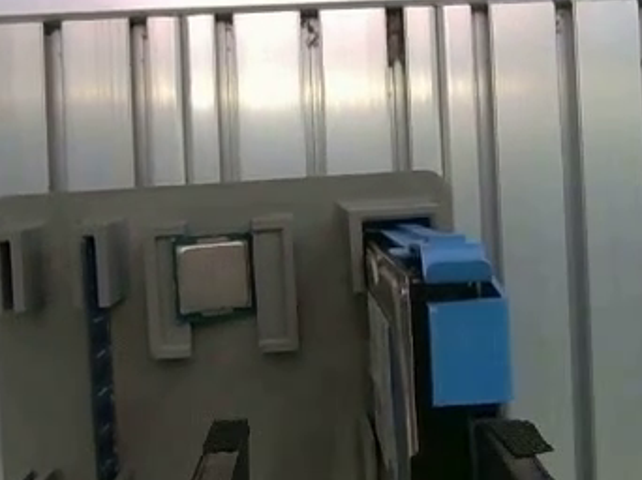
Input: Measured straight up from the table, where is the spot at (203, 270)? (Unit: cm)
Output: The spot at (203, 270) is 2.0 centimeters above the table.
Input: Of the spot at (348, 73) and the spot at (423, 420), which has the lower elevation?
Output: Of the spot at (348, 73) and the spot at (423, 420), the spot at (348, 73) is lower.
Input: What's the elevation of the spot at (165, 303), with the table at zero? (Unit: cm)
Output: Measured up from the table, the spot at (165, 303) is at 1.8 centimeters.
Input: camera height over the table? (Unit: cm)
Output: The lens's height over the table is 34.7 centimeters.
